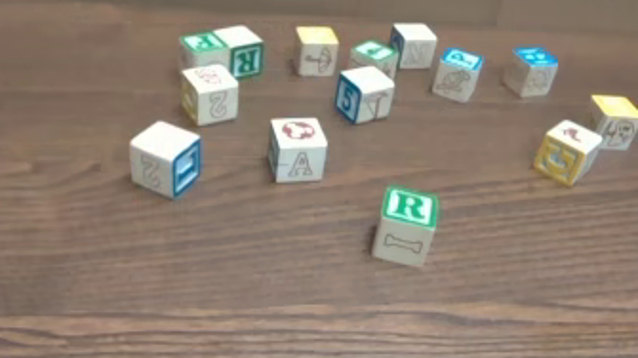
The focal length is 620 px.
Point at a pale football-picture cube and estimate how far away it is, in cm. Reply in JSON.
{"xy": [296, 141], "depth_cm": 37.9}
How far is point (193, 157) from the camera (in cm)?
37.1
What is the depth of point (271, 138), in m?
0.393
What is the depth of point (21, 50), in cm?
49.0
